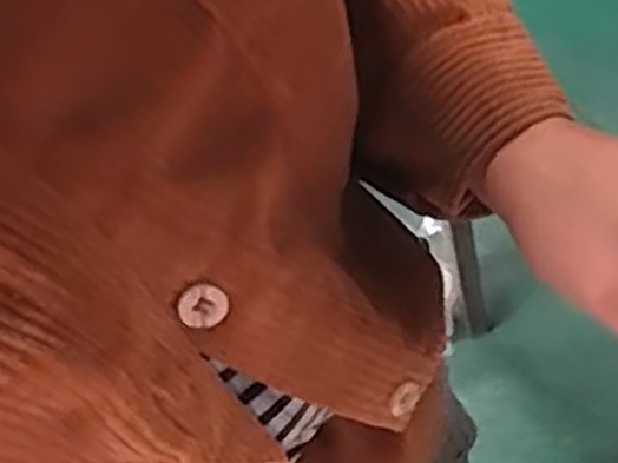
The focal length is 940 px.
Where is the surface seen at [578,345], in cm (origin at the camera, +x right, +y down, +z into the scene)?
(40.8, 17.3, 138.7)

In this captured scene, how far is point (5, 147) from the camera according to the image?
0.675 ft

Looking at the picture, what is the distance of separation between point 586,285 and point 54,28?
5.92 inches

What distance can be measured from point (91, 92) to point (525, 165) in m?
0.132

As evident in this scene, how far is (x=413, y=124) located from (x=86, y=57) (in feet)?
0.449

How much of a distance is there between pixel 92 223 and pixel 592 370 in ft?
4.129

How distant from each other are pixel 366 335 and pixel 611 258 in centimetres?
7.5

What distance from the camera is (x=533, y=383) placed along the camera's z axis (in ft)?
4.514

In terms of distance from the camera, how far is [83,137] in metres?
0.218

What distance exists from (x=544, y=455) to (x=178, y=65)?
1209mm

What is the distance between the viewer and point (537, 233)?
0.285 m

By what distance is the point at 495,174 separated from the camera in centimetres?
30.0

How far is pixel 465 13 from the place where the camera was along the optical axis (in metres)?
0.323

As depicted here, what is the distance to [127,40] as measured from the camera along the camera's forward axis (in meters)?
0.224

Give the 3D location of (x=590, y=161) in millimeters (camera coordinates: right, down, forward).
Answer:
(85, -22, 280)

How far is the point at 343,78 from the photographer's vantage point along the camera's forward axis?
294 mm

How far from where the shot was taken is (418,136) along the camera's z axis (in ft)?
1.084

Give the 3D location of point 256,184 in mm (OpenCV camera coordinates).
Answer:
(-11, -11, 250)
